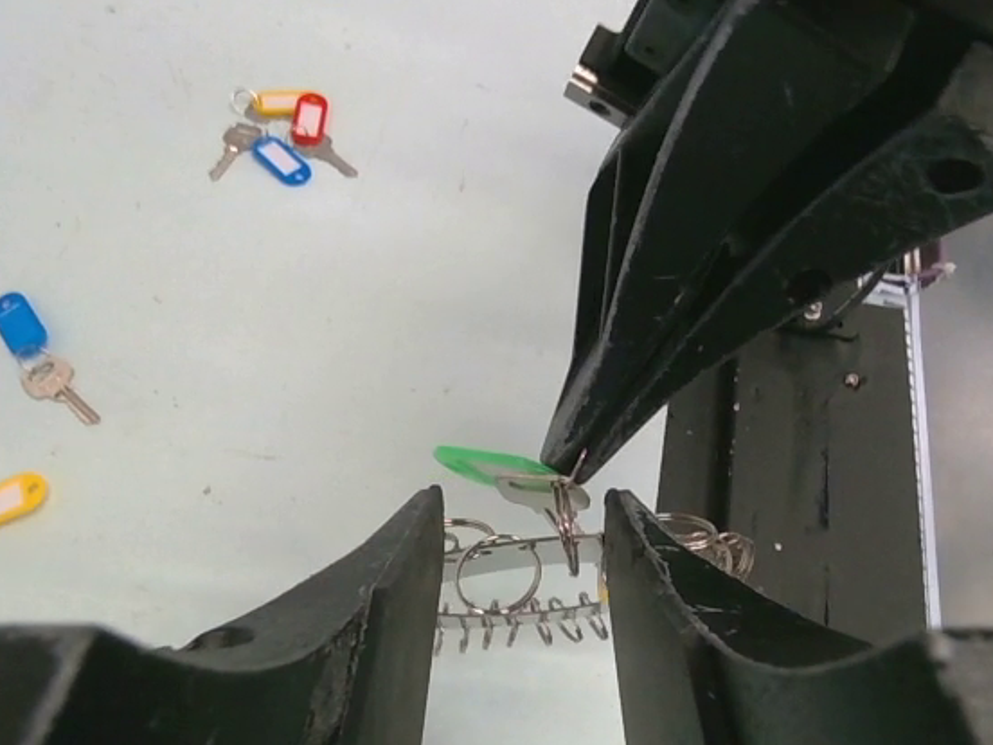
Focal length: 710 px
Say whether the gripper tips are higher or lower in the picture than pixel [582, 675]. higher
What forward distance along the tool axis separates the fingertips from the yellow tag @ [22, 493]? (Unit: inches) 4.8 inches
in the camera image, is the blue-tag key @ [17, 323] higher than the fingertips yes
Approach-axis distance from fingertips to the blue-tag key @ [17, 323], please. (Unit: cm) 22.3 centimetres
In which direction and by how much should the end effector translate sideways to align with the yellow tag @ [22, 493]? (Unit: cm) left by 26.4 centimetres
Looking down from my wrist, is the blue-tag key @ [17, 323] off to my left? yes
